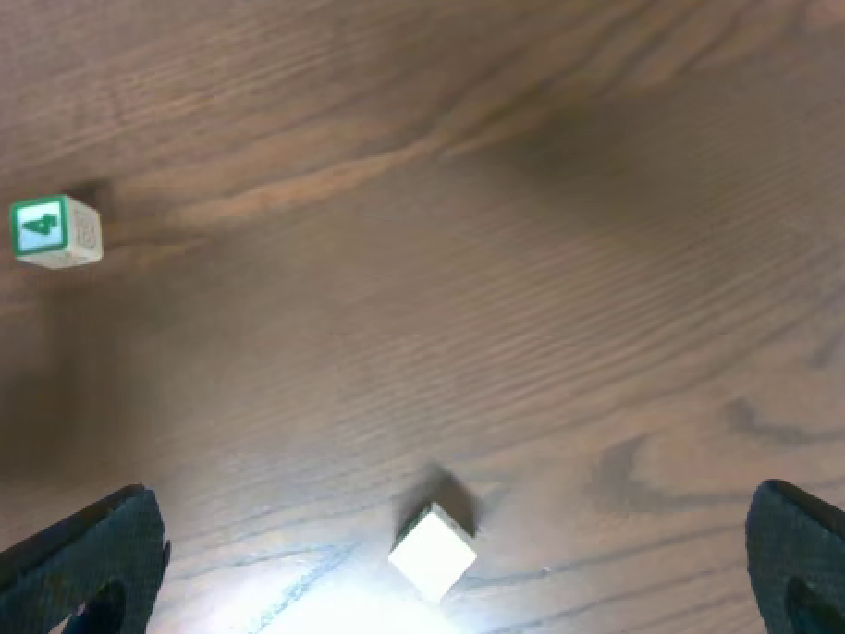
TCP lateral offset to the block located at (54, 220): 20.3 centimeters to the left
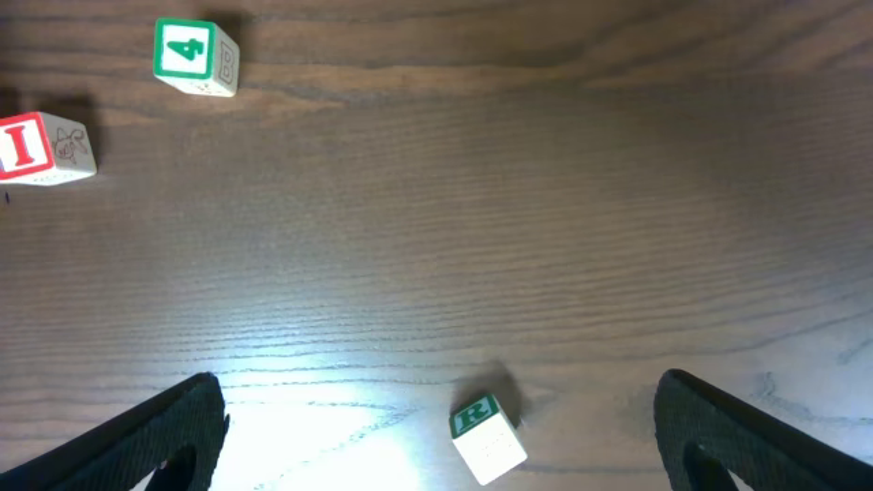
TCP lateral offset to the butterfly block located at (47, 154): 19.4 centimeters to the left
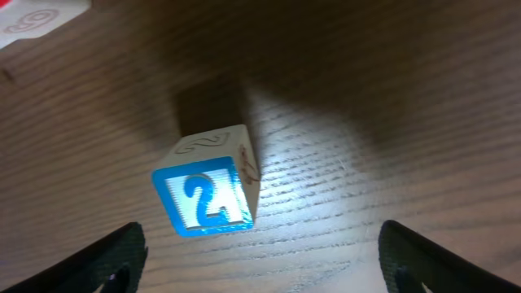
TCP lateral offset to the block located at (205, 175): 1.7 centimeters to the left
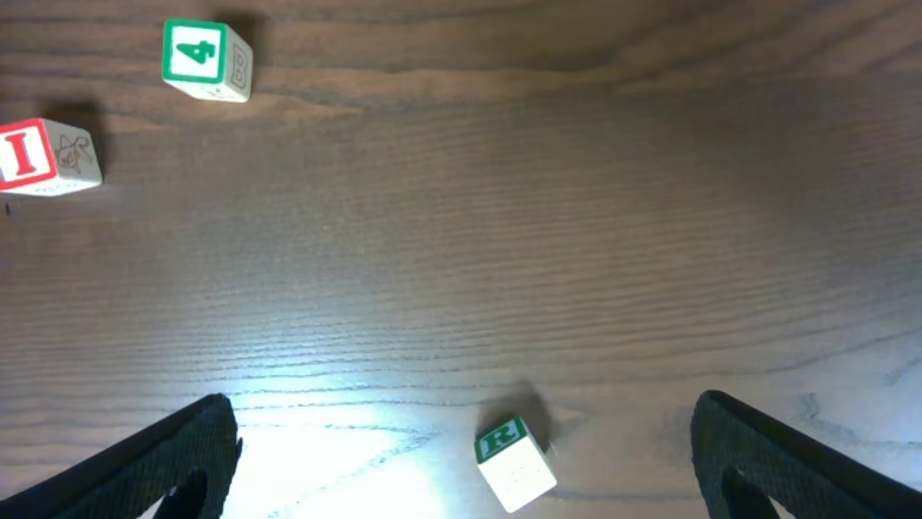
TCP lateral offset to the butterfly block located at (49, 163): 19.4 centimeters to the left
